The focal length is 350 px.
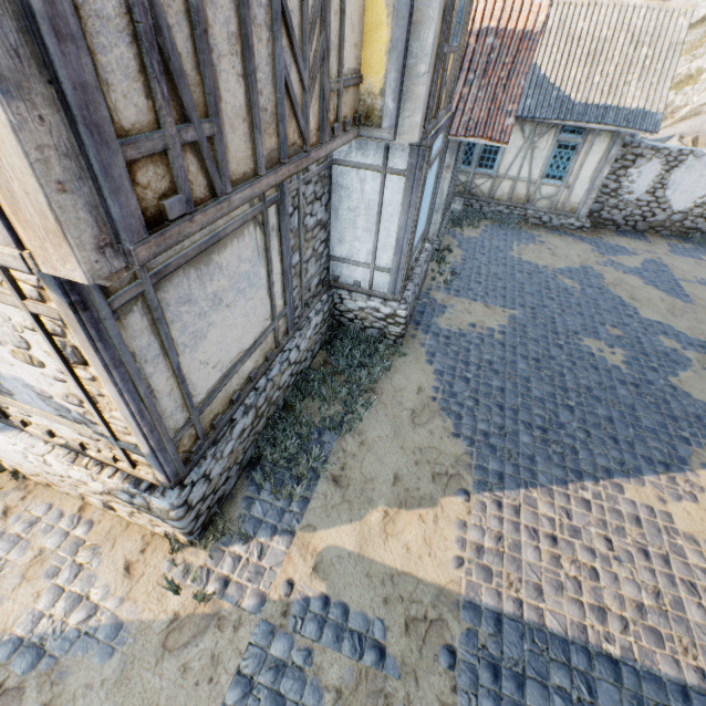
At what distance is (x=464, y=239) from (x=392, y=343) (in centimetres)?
661

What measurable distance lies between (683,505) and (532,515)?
8.27ft

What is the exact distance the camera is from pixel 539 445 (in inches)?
244

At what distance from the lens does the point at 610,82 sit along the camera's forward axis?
37.5 ft

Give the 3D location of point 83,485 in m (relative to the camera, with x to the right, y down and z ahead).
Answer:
(-3.35, 1.65, 4.41)

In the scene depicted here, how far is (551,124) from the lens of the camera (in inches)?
479

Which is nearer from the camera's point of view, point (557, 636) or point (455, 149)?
point (557, 636)

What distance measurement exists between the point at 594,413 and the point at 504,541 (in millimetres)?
3507

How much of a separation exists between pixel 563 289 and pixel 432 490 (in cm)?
799

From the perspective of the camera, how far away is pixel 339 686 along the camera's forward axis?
3.74 m

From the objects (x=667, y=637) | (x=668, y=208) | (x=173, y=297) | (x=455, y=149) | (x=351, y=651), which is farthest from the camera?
(x=668, y=208)

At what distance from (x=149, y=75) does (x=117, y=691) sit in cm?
537

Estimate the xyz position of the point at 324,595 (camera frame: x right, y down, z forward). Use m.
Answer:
(-0.34, 2.97, 4.33)

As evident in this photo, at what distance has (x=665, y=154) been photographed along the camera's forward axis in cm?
1229

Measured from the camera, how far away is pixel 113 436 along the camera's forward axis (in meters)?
3.73

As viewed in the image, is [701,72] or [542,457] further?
[701,72]

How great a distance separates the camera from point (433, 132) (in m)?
5.88

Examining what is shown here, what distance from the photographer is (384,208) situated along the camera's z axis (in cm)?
633

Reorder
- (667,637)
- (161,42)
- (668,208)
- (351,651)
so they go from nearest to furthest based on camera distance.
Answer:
1. (161,42)
2. (351,651)
3. (667,637)
4. (668,208)

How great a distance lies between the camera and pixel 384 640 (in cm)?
406

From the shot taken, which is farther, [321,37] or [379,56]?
[379,56]

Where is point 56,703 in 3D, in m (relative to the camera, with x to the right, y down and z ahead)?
(-2.94, 3.48, 3.51)

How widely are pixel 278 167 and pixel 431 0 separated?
2.99 meters
